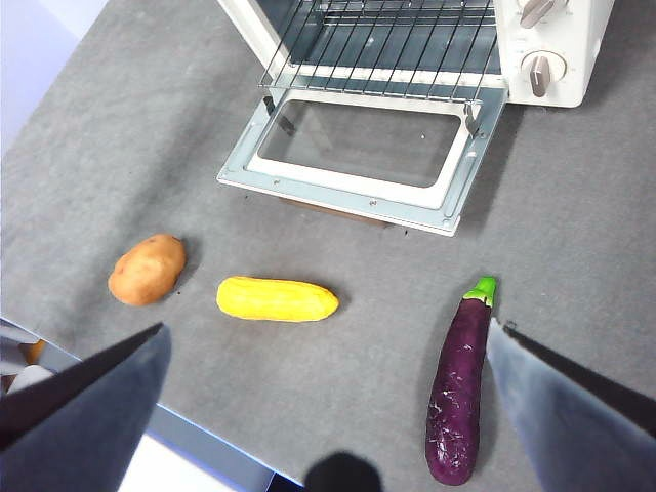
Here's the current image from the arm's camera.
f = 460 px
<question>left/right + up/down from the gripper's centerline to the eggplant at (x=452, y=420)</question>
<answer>In the wrist camera view, aligning the jaws with the eggplant takes a move of 8.7 centimeters to the right and 17.8 centimeters down.</answer>
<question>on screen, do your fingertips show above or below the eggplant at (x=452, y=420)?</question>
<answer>The fingertips appear above the eggplant at (x=452, y=420) in the image.</answer>
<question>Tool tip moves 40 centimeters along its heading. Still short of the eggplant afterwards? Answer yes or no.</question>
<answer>No</answer>
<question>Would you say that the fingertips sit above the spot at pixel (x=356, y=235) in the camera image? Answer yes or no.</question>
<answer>No.</answer>
